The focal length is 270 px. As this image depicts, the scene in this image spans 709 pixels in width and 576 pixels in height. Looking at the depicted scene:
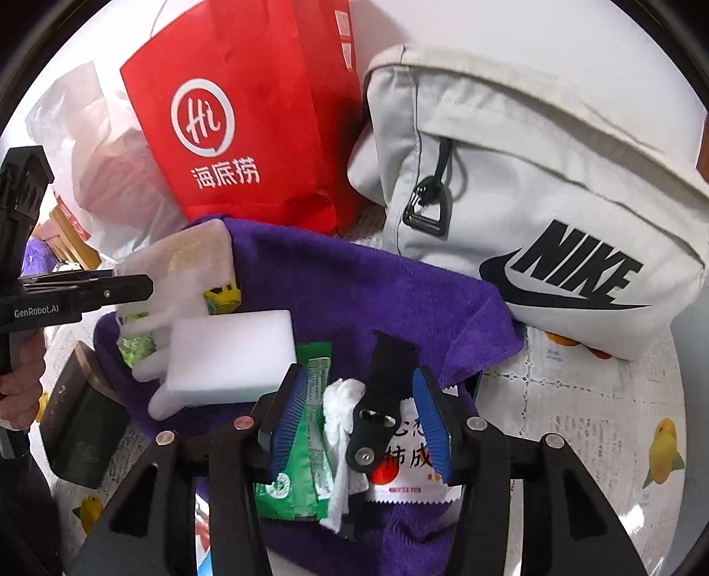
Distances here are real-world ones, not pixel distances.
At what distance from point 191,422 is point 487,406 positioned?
0.216 metres

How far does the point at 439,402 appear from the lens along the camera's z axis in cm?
8.6

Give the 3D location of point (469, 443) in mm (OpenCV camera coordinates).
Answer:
(32, 42, 68)

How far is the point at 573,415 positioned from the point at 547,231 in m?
0.134

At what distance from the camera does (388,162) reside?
0.592ft

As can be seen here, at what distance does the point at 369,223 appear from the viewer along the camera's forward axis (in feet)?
0.942

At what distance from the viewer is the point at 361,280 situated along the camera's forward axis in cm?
22.3

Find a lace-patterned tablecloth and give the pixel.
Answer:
(576,398)

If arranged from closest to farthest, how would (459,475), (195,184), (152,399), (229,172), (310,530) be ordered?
1. (459,475)
2. (310,530)
3. (152,399)
4. (229,172)
5. (195,184)

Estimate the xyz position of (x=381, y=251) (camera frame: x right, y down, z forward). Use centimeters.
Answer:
(1.6, -3.8, 20.9)

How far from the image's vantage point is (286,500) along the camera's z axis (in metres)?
0.122

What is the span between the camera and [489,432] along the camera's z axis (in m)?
0.068

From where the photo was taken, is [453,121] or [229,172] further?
[229,172]

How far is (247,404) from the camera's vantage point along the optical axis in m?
0.171

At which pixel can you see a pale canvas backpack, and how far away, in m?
[553, 199], 0.119 m

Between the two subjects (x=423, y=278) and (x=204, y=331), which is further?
(x=423, y=278)

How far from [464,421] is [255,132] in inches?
9.47

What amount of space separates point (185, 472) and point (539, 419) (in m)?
0.201

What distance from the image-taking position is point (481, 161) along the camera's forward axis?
132mm
